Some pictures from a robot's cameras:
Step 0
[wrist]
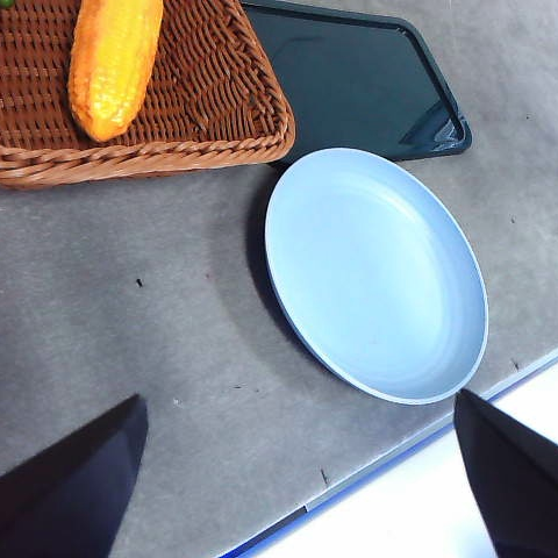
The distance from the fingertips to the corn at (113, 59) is 0.247 m.
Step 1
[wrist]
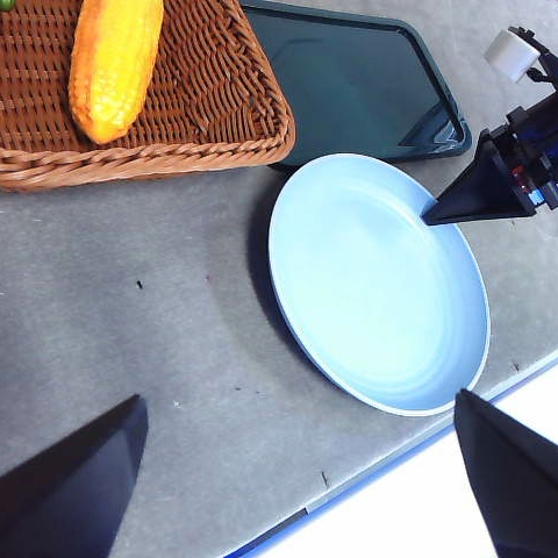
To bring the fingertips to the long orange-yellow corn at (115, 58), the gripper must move 0.104 m left, 0.083 m up and 0.211 m forward.
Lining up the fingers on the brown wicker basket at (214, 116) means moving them 0.061 m left and 0.049 m up.
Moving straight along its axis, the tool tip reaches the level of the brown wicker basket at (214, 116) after 0.269 m.
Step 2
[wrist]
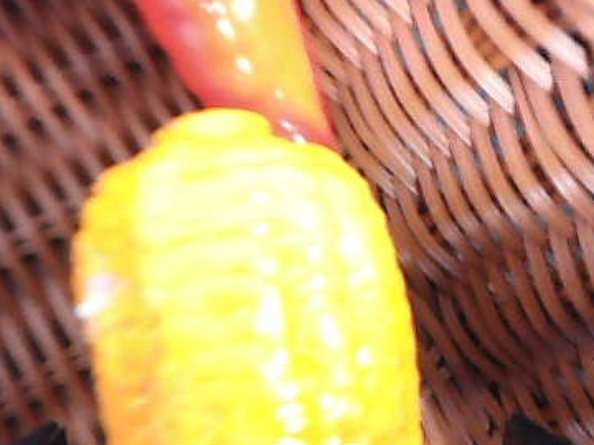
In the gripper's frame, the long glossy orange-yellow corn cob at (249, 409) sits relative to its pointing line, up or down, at 0.020 m up.
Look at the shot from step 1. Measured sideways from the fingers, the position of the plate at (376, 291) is 0.055 m right.
